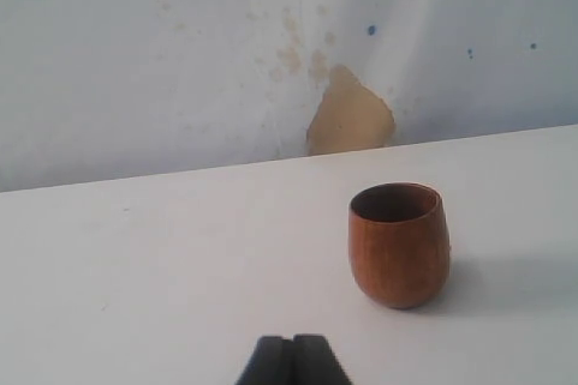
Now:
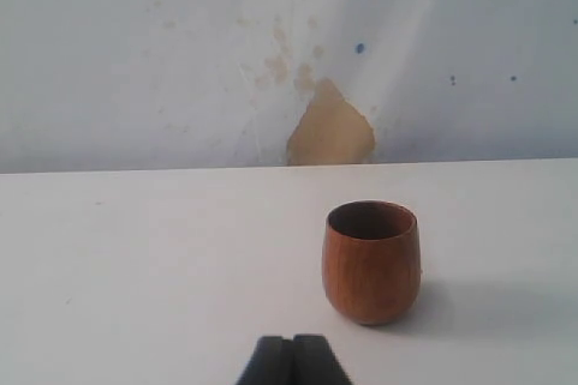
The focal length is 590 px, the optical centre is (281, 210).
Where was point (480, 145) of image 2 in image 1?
[502, 118]
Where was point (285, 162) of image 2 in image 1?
[306, 152]
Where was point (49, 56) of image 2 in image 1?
[66, 69]
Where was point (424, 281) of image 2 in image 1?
[454, 258]
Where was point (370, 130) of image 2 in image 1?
[389, 112]
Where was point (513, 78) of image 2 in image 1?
[533, 46]
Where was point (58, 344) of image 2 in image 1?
[97, 349]
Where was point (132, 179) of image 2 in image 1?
[157, 182]
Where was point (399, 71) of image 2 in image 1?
[413, 50]
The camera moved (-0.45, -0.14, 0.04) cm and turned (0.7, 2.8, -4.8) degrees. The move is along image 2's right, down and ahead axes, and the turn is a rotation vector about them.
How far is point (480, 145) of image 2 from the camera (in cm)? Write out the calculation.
Match in image 1: (502, 118)
Lens distortion: small
With the camera's turn undone = (502, 118) rotated by (-0.7, -2.8, 4.8) degrees = (476, 144)
Shift in x = 476 - 480 = -4 px, too small to triangulate
Depth by eye ≈ 76.9 cm
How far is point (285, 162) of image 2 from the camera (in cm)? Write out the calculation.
Match in image 1: (306, 152)
Lens distortion: small
With the camera's turn undone = (306, 152) rotated by (-0.7, -2.8, 4.8) degrees = (282, 160)
Shift in x = 282 - 285 = -3 px, too small to triangulate
Depth by eye ≈ 78.9 cm
